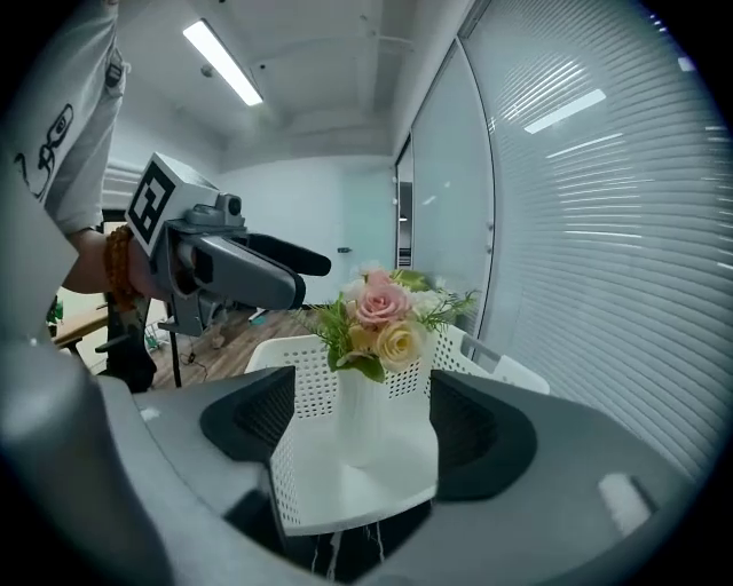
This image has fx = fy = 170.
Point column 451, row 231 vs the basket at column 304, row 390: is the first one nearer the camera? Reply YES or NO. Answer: NO
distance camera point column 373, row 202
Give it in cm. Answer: approximately 251 cm
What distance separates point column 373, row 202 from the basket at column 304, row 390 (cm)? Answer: approximately 271 cm
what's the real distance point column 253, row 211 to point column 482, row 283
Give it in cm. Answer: approximately 330 cm
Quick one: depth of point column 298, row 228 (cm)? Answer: approximately 260 cm
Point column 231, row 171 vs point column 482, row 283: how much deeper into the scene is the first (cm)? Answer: approximately 160 cm
